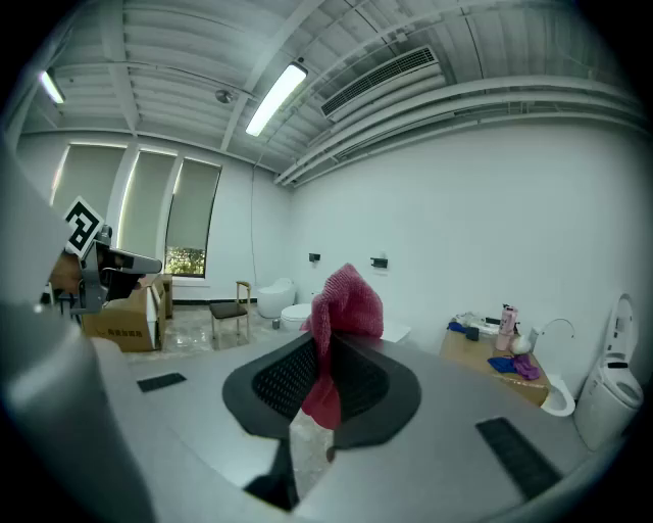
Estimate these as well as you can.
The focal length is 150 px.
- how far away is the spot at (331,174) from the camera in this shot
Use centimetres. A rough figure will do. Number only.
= 233
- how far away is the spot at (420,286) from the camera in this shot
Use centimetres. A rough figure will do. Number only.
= 132
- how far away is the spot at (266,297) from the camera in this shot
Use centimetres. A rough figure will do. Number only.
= 223
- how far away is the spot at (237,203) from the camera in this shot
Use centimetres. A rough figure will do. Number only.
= 250
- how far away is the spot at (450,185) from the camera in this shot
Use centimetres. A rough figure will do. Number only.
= 113
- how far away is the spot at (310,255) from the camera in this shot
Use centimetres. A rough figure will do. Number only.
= 243
